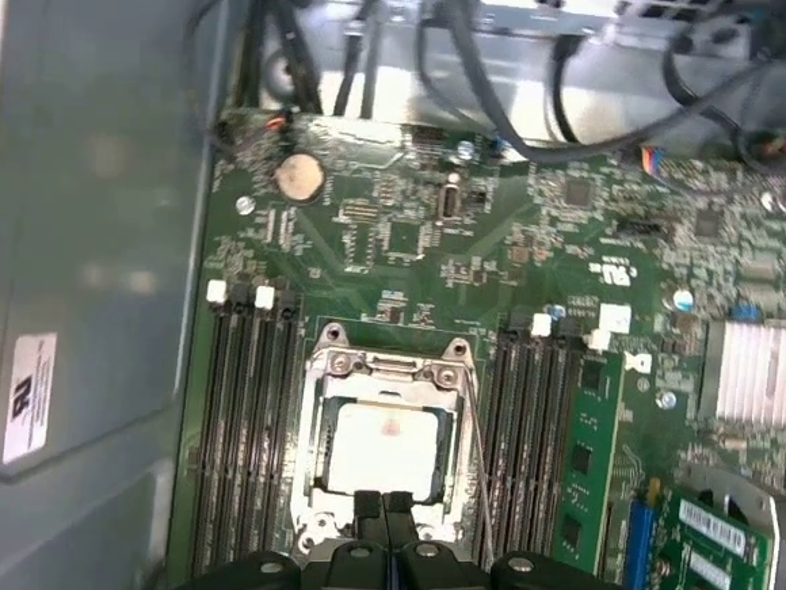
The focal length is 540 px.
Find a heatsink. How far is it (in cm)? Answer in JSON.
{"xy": [750, 369], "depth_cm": 22.4}
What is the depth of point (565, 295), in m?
0.236
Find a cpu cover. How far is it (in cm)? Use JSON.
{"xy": [390, 369], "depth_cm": 23.2}
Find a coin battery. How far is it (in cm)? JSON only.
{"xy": [298, 178], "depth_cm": 23.4}
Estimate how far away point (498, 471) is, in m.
0.234
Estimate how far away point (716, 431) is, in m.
0.232
